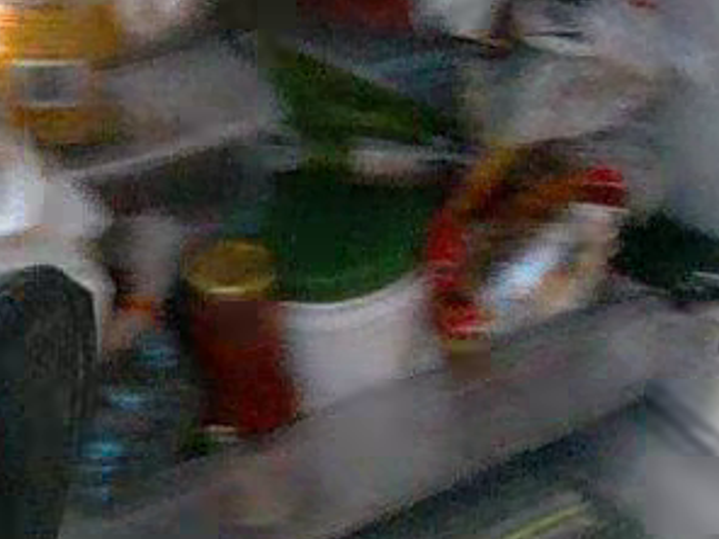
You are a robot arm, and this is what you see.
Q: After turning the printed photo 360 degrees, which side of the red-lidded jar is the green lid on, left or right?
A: Right
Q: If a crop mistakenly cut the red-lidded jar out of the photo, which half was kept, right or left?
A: Right
